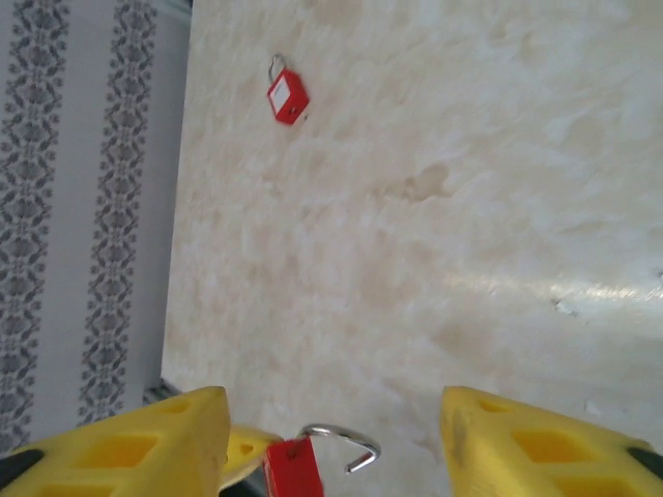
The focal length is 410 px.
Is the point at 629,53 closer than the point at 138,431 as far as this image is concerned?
No

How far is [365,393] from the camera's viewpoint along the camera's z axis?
0.34 metres

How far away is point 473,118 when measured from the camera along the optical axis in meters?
0.28

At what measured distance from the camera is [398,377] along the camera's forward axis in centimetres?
31.5

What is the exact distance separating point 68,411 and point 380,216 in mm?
644

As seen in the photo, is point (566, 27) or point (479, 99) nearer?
point (566, 27)

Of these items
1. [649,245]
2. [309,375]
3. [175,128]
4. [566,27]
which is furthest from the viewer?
[175,128]

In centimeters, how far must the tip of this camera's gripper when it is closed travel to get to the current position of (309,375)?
31.4

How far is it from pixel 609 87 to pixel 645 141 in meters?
0.04

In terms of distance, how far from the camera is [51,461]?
6.1 centimetres

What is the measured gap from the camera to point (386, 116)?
0.34 m

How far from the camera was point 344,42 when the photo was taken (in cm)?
39.2

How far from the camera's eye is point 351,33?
0.39 m

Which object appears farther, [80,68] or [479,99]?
[80,68]

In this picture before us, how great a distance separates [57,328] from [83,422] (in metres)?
0.17

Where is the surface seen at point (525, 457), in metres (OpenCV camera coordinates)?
(0.030, 0.032, 0.063)

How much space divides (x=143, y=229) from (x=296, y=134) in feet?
1.43

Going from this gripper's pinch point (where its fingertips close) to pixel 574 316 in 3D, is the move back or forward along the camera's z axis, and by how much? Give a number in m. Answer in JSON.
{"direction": "forward", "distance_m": 0.133}

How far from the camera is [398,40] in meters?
0.34

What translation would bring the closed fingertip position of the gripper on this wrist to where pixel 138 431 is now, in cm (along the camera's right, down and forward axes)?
(-3.4, -0.4, -2.3)

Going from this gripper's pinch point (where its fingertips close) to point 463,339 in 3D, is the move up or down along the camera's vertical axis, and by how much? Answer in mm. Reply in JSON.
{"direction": "down", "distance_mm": 23}

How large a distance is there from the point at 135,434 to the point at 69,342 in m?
0.72

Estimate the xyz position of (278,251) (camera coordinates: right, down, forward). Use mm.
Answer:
(-59, -2, 451)

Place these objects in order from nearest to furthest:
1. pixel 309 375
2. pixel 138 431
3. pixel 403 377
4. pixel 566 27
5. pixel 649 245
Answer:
pixel 138 431 → pixel 649 245 → pixel 566 27 → pixel 403 377 → pixel 309 375

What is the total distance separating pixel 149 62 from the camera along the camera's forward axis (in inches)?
29.26

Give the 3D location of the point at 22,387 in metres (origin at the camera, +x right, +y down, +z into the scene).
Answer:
(-0.480, 0.209, 0.625)

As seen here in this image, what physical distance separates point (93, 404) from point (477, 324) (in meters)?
0.69
